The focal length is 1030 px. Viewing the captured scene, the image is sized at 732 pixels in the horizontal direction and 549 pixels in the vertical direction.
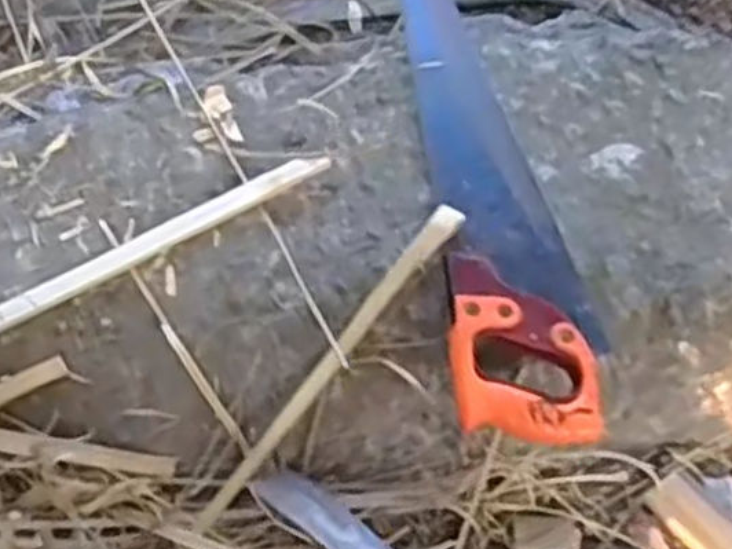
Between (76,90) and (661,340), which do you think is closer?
(661,340)

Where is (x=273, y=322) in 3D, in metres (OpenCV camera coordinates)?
(-0.077, 0.040, 0.847)

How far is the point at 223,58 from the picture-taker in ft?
3.766

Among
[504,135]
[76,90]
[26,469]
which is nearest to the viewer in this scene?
[26,469]

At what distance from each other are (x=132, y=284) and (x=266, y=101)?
227 millimetres

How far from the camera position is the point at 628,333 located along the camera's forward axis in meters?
0.888

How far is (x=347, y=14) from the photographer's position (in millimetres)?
1226

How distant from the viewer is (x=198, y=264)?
33.70 inches

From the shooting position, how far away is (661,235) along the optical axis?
2.986 ft

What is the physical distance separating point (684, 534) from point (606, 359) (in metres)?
0.159

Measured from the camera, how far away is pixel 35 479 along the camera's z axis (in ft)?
2.741

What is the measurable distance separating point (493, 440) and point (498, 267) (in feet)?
0.488

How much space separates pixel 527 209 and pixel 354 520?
0.301m

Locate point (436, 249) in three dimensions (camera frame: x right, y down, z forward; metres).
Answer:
(0.058, -0.020, 0.851)

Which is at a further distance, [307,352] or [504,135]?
[504,135]

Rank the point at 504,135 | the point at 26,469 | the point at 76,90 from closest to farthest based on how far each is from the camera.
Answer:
the point at 26,469
the point at 504,135
the point at 76,90

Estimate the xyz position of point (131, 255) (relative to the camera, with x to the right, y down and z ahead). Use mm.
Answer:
(-198, -16, 853)

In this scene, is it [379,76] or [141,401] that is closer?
[141,401]

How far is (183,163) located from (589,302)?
0.372 meters

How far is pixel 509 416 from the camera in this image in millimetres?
789

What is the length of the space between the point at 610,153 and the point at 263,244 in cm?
32.4

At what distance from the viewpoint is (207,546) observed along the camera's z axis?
0.822m

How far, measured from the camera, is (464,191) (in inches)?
35.24
